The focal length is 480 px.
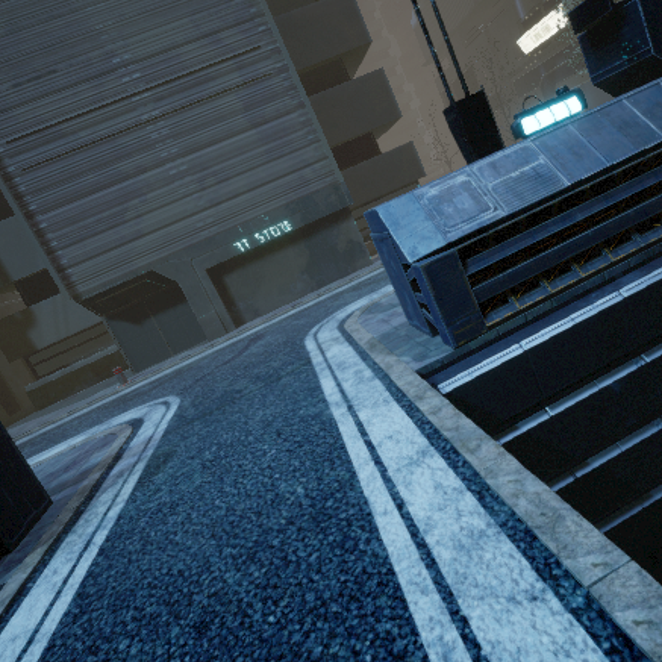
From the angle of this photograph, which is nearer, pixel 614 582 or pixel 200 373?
pixel 614 582

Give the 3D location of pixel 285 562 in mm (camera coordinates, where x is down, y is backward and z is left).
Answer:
(1697, -3748, 314)

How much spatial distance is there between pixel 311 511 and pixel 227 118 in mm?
13998

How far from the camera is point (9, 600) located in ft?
17.5

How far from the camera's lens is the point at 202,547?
453 centimetres

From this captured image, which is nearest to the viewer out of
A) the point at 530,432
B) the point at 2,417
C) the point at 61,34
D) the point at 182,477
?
the point at 530,432

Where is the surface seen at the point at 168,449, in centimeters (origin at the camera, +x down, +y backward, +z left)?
(174, -767, 238)

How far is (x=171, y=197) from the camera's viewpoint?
15392 millimetres

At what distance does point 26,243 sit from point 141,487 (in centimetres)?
1481

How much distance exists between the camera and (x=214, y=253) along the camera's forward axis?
1585cm

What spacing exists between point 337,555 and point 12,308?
2660 cm

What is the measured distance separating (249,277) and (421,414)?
12.3 metres

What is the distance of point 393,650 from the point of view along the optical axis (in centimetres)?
262

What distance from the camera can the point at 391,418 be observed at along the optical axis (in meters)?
5.13

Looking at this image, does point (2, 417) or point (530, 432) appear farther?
point (2, 417)

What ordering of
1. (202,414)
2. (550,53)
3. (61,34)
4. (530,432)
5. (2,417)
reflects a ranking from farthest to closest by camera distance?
1. (550,53)
2. (2,417)
3. (61,34)
4. (202,414)
5. (530,432)

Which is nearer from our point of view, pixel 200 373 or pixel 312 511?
pixel 312 511

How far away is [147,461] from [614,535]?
6641mm

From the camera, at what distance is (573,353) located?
5810 mm

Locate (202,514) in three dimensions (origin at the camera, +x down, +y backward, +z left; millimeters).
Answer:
(1815, -5132, 1256)

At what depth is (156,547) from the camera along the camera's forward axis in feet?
16.2

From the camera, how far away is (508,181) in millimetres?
6127

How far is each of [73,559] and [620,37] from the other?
1193 cm
